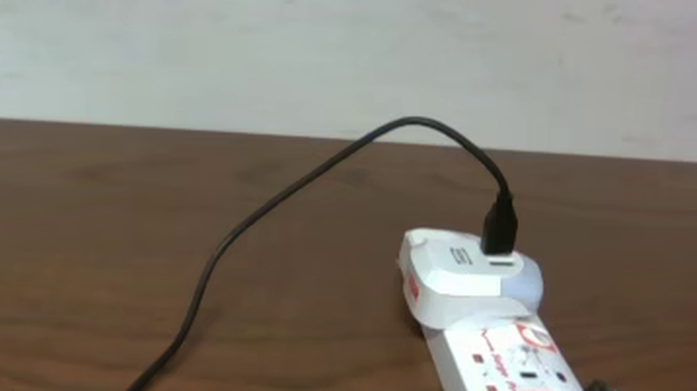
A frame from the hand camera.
the spot at pixel (94, 35) camera distance (cm)	55.4
distance camera to the spot at pixel (651, 35) (cm)	63.1
sensor-to-spot at pixel (355, 286) distance (cm)	41.4
